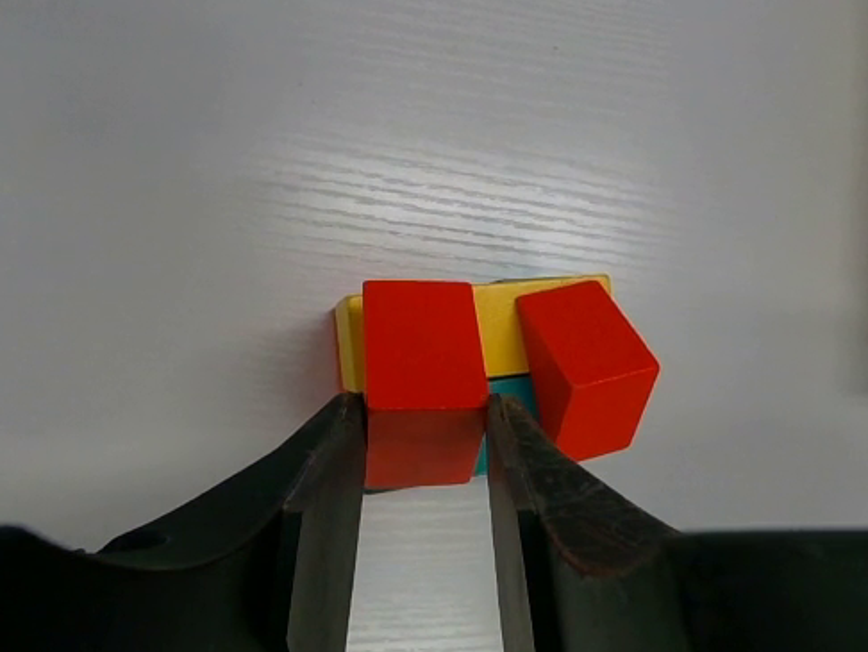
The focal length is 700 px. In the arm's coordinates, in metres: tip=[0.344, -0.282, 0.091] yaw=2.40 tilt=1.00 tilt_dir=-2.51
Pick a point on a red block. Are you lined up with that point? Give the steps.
Red block: pixel (595, 370)
Spot straight below the gripper: (423, 407)
Gap right in the picture ≈ 0.046 m
Gap up in the picture ≈ 0.008 m
Picture right, in the arm's axes = (cos(yaw), sin(yaw)) = (cos(2.40), sin(2.40)) = (-0.737, 0.675)
Picture up, in the arm's axes = (-sin(yaw), cos(yaw)) = (-0.675, -0.737)
Move = gap right · picture right + gap up · picture up = 0.046 · (-0.737, 0.675) + 0.008 · (-0.675, -0.737) = (-0.039, 0.025) m
Goal = tip + move = (0.344, -0.282) + (-0.039, 0.025) = (0.305, -0.257) m
Length of the move = √((-0.039)² + 0.025²) = 0.046 m
Lined up (within 0.02 m)? 0.046 ≥ 0.02, so no
